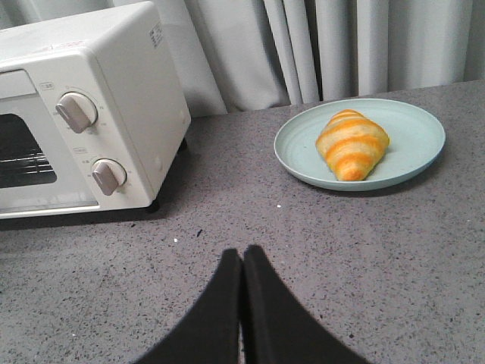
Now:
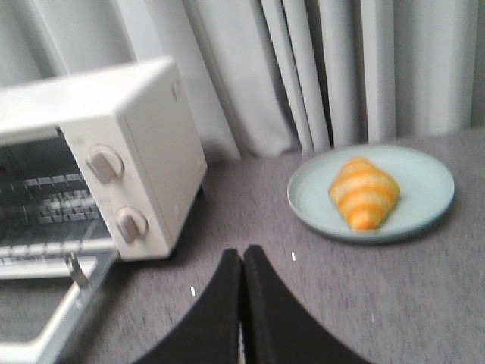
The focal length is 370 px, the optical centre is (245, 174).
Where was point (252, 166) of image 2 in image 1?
[239, 119]
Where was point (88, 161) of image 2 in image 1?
[58, 108]
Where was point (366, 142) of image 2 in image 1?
[356, 95]
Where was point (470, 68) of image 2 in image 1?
[465, 16]
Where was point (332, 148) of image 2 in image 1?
[321, 101]
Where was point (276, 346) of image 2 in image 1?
on the gripper
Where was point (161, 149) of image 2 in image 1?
[140, 96]
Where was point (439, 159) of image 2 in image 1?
[430, 111]
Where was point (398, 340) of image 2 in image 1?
[382, 284]
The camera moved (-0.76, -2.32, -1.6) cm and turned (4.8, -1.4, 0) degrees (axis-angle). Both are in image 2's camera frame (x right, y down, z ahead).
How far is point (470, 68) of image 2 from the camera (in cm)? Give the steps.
Same point in image 1: (465, 16)
Lens distortion: small
Corrected for the turn = (465, 16) rotated by (-4.8, 1.4, 0) degrees = (470, 49)
Parallax in y = 49 - 68 = -19 px
Pixels from centre = 49 - 174 = -125 px
Depth = (focal length * move down - pixels from centre * move ahead) / parallax = (370 * (-2.32) - (-125) * (-1.6)) / (-19) = (-858.4 - 200) / (-19) = -1058.4 / (-19) = 55.7 cm
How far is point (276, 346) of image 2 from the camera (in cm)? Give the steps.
Same point in image 1: it moves with the camera, so can't triangulate
Depth ~ 6.5 cm
